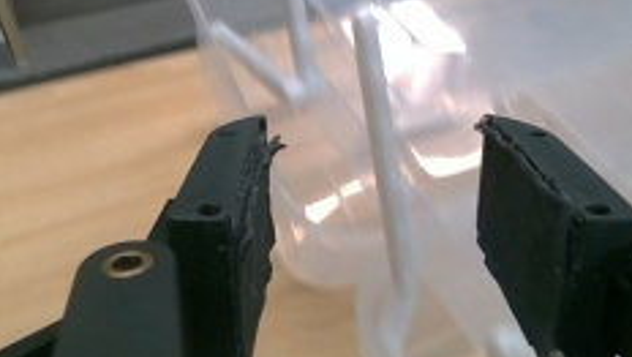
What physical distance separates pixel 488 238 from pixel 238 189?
4.4 centimetres

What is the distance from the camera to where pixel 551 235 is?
78 millimetres

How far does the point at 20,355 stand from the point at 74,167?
34.0cm

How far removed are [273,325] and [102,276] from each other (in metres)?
0.260

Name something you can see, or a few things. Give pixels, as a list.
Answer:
- box (608, 9)

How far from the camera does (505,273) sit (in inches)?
3.67

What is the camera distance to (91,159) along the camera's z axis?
1.271 feet

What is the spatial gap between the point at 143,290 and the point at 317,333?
261 millimetres

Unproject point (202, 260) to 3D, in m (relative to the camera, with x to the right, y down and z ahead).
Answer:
(-0.014, 0.010, 0.073)

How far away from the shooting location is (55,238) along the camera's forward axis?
0.346 meters

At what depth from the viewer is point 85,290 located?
6.4cm

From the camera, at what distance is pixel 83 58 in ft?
4.602

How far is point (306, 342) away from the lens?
0.312 meters

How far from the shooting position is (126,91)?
0.434m

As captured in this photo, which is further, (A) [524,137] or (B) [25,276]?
(B) [25,276]

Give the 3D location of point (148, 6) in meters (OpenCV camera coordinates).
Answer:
(-0.452, -0.464, 1.562)

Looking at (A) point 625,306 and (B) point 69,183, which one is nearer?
(A) point 625,306
